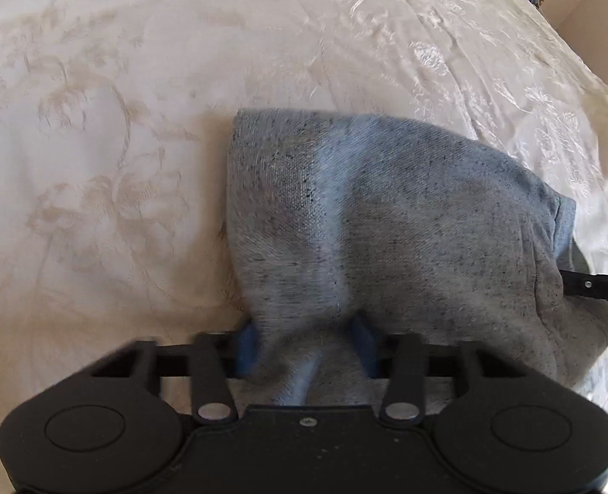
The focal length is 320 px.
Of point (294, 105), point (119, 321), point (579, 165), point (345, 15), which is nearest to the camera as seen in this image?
point (119, 321)

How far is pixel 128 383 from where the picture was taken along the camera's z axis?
2.49 inches

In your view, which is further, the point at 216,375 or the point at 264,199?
the point at 264,199

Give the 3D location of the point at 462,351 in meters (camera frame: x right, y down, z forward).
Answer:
(0.047, 0.031, 0.083)

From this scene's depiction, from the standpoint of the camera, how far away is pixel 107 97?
0.520 ft

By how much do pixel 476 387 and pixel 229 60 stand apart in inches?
9.14

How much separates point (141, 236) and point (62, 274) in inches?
1.85

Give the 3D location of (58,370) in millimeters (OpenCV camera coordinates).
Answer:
(-115, 57, 107)

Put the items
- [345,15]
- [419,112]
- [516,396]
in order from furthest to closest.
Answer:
[345,15], [419,112], [516,396]

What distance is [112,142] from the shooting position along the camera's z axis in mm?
150

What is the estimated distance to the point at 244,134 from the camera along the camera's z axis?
15.7 cm

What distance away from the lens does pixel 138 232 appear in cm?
13.5

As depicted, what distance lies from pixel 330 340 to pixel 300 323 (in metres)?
0.017

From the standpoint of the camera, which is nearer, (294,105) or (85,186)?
(85,186)

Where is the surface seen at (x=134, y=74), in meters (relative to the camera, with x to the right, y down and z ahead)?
(-0.116, -0.116, 0.169)

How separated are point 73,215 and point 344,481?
0.163m

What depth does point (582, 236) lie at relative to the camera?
274mm

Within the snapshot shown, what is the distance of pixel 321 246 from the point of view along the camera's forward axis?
0.146m

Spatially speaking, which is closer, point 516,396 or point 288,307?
point 516,396

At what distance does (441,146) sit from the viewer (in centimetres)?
18.5

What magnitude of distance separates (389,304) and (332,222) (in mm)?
49

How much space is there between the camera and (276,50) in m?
0.211

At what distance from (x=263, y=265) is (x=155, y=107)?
0.120 metres
